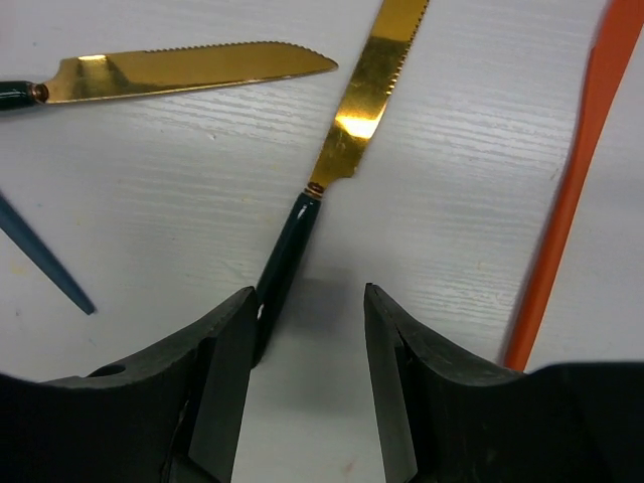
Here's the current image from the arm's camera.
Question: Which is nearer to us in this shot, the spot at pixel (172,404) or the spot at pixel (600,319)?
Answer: The spot at pixel (172,404).

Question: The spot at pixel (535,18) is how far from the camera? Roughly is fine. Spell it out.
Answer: Fourteen centimetres.

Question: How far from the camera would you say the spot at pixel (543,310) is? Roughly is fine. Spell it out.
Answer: Sixteen centimetres.

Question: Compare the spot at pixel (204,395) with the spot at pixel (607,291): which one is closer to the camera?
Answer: The spot at pixel (204,395).

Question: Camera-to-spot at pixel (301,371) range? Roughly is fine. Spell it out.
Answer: Eighteen centimetres.

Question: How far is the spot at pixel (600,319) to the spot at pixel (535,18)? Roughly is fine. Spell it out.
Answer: Twelve centimetres.

